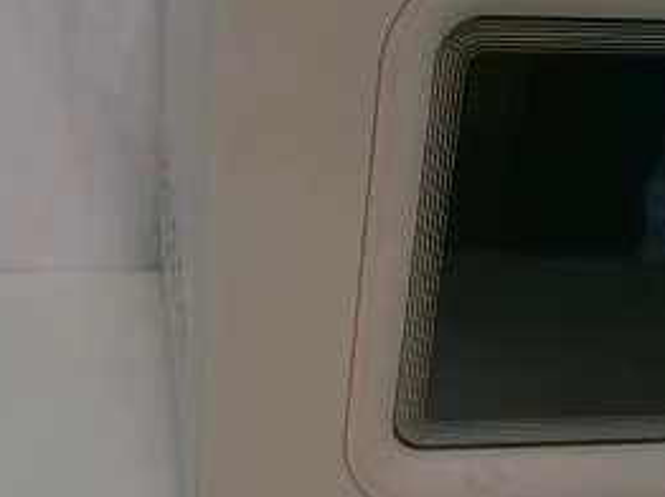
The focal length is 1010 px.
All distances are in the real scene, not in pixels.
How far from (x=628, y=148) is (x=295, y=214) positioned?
3.53 inches

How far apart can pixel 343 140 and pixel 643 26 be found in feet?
0.26

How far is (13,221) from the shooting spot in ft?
1.75

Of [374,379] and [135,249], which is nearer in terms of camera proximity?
[374,379]

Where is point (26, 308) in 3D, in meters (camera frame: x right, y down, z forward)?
(-0.156, 0.030, 0.500)

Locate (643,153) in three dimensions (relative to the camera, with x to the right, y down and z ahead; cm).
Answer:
(8.0, -2.5, 27.2)

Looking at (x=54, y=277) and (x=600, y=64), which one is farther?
(x=54, y=277)

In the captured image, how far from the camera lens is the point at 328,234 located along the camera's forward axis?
25.7 centimetres

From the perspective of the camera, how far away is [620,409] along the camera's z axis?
303 millimetres

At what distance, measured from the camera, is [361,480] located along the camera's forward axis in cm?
29.0

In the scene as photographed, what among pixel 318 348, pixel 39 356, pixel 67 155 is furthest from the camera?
pixel 67 155

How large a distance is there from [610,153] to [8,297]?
1.125 feet

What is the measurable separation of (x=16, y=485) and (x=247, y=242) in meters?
0.18

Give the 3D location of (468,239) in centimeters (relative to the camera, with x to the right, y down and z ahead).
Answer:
(3.5, -0.2, 27.1)

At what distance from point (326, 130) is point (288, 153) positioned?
0.01m

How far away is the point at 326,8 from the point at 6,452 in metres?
0.24

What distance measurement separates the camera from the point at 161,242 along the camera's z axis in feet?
1.76

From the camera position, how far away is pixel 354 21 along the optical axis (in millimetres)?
236

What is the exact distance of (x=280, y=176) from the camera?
248mm

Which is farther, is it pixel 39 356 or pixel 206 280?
pixel 39 356

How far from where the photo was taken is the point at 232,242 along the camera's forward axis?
0.827ft

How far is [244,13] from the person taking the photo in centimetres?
22.9

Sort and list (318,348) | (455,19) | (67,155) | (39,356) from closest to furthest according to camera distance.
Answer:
(455,19) < (318,348) < (39,356) < (67,155)
